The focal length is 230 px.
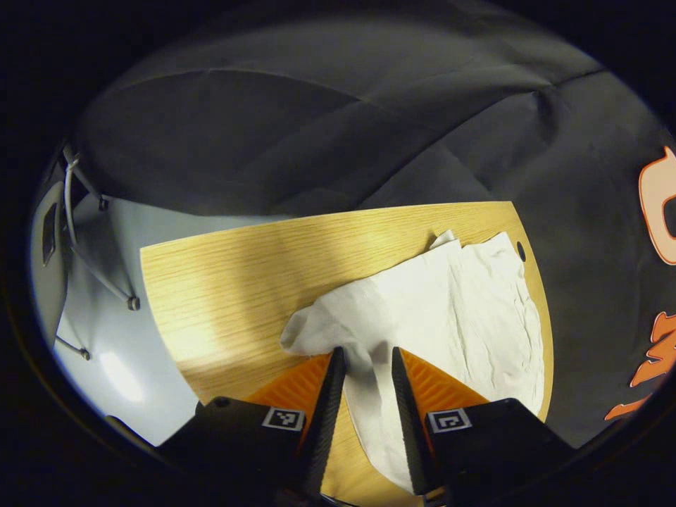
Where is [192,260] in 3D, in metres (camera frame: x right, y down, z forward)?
(-0.094, 0.005, 0.123)

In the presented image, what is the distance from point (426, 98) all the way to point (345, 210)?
1.913 feet

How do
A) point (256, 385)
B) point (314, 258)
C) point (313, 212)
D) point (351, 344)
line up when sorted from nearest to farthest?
point (256, 385) → point (351, 344) → point (314, 258) → point (313, 212)

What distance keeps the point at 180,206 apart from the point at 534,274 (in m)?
1.140

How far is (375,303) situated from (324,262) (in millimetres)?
55

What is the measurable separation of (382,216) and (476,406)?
19.8cm

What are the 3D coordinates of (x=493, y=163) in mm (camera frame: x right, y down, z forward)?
(423, -294, 474)

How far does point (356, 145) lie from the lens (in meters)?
0.510

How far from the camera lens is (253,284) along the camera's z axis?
0.138 m

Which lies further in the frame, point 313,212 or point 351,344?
point 313,212

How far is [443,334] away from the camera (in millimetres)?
201

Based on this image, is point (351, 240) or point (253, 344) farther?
point (351, 240)

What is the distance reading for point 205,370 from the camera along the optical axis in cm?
10.4

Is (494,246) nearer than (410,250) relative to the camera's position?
No

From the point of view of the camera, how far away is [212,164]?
48.1cm

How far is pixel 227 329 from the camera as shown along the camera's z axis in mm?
121

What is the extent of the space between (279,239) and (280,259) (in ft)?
0.056

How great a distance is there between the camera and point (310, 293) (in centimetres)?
15.6

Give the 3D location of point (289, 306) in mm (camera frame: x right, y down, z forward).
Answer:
(-33, 40, 145)

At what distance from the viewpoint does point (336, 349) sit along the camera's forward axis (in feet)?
0.444

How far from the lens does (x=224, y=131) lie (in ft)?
1.251

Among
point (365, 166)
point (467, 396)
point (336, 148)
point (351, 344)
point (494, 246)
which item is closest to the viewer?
point (467, 396)

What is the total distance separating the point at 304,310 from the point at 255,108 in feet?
1.461
